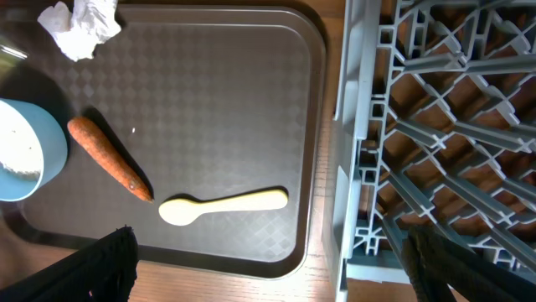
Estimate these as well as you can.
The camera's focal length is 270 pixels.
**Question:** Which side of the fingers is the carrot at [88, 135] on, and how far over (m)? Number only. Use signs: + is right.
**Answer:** -0.199

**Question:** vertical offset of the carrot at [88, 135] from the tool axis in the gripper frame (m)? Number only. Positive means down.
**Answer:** 0.039

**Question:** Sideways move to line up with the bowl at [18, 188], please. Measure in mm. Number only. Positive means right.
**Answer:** -306

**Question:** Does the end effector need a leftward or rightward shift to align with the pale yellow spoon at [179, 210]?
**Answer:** left

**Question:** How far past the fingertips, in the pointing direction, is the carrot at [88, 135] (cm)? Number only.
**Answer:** 20.7

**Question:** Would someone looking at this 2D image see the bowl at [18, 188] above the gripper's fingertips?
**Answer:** yes

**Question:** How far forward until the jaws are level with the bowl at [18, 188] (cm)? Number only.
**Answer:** 20.7

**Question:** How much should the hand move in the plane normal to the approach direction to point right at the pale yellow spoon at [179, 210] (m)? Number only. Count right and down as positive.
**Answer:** (-0.105, 0.131)

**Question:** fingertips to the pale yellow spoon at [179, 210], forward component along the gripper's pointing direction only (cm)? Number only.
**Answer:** 19.4

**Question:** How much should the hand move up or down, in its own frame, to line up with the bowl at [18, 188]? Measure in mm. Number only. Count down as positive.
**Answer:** 109

